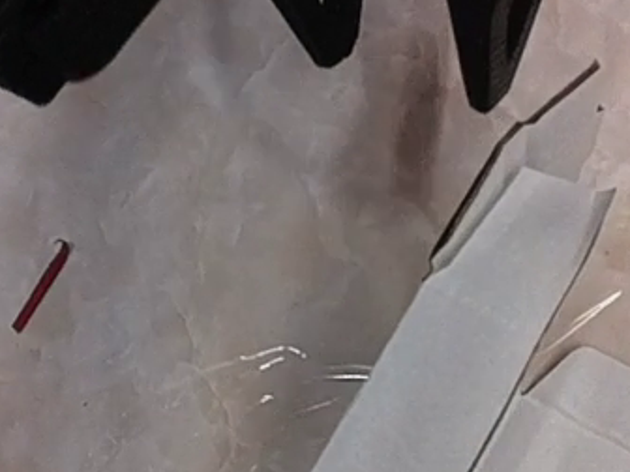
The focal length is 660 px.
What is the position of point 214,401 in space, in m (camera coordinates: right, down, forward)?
(-0.032, 0.053, 0.206)

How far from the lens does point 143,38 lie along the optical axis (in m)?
0.261

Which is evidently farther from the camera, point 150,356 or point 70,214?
point 70,214

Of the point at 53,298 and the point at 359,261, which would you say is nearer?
the point at 359,261

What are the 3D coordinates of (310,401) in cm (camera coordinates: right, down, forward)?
(-0.1, 5.1, 19.9)

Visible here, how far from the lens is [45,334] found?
0.231 metres

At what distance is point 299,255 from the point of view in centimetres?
21.4

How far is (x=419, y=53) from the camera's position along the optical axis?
225mm

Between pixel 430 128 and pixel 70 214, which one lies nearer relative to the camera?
pixel 430 128

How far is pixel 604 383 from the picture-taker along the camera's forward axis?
177 millimetres

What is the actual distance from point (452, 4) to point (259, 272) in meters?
0.113

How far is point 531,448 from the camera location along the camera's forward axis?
177 mm

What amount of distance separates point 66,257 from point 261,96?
0.310ft

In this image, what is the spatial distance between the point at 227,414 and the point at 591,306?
11.7 cm

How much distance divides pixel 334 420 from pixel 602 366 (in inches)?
3.22

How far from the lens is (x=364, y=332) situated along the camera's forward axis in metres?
0.201

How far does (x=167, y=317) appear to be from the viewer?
22.0 cm

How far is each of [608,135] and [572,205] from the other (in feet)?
0.110

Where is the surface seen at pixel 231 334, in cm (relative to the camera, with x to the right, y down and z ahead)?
(-2.7, 3.2, 21.2)

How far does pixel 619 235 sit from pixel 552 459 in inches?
2.78

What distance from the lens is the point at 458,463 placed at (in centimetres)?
17.2
